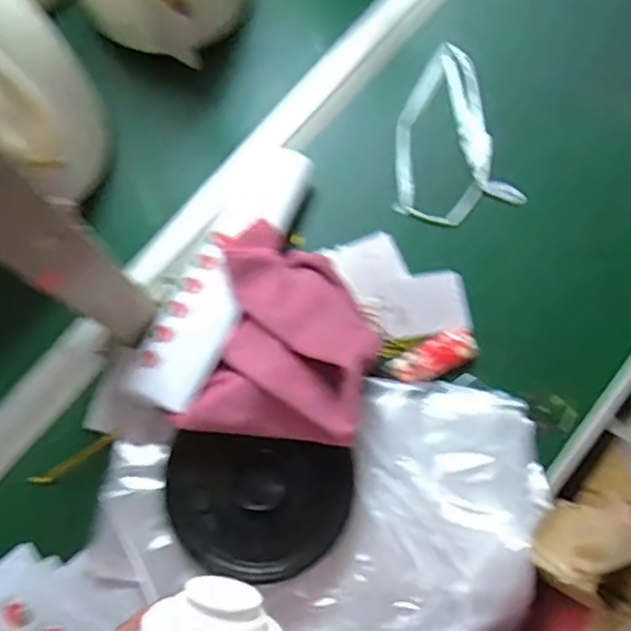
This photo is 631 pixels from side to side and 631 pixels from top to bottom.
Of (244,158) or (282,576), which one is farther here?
(244,158)

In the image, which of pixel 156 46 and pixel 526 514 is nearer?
pixel 526 514

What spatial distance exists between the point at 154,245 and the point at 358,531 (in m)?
0.28

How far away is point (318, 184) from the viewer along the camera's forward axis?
0.57m

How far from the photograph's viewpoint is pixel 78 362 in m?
0.53

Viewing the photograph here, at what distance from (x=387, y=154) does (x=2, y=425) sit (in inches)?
15.58

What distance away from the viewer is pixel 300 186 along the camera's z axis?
537 millimetres

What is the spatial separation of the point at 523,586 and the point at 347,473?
144mm

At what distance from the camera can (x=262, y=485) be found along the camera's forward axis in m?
0.48

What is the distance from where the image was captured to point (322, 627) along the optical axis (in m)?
0.46

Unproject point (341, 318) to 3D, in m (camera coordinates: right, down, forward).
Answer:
(0.020, 0.002, 0.486)

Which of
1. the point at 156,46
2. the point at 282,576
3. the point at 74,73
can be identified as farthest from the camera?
the point at 156,46

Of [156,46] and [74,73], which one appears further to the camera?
[156,46]

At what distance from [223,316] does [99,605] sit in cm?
22.9

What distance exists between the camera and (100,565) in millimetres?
479

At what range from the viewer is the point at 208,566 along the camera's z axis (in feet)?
1.54

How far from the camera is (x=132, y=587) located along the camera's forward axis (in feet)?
1.54

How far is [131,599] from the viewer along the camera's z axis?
1.539ft

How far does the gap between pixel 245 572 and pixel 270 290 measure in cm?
20.9

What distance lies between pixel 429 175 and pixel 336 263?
0.383 ft

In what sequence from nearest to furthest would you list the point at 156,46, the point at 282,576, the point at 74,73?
the point at 282,576 → the point at 74,73 → the point at 156,46

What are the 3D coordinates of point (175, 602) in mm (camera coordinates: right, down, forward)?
(-66, 135, 304)

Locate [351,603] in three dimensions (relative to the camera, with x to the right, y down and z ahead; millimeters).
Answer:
(26, 208, 468)
